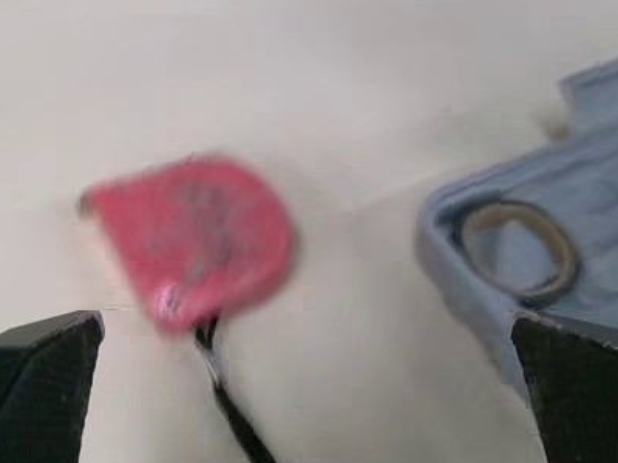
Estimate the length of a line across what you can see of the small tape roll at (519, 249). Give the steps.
Real span ≈ 4.2 cm
Endpoints: (476, 207), (563, 293)
Span in pixels = sqrt((563 - 476)^2 + (293 - 207)^2) = 122 px
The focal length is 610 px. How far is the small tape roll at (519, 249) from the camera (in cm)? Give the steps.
Distance from the camera = focal length * real span / span in pixels = 610 * 4.2 / 122 = 21.0 cm
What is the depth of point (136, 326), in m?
0.190
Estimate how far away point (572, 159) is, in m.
0.234
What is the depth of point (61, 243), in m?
0.204
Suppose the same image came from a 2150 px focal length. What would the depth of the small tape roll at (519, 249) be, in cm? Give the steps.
Distance from the camera = focal length * real span / span in pixels = 2150 * 4.2 / 122 = 74.0 cm
